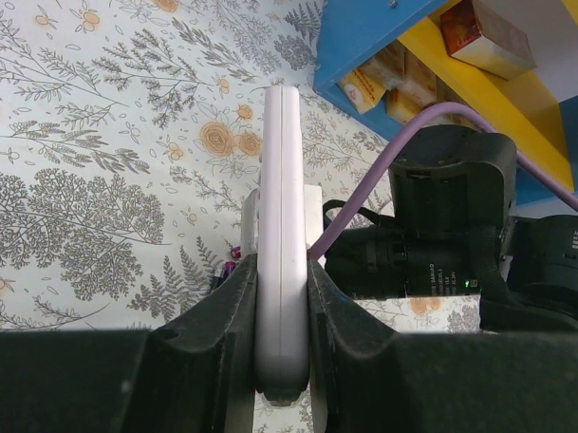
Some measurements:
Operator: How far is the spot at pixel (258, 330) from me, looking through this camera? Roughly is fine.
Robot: 4 in
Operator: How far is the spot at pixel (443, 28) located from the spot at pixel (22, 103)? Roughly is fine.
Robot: 18 in
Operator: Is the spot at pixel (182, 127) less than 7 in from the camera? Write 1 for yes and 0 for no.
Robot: 0
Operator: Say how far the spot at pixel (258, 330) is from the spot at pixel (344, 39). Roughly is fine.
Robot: 18 in
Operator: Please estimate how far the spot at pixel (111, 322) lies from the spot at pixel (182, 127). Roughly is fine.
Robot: 8 in
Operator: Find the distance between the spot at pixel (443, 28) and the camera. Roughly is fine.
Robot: 18 in
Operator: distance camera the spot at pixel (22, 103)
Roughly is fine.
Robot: 11 in
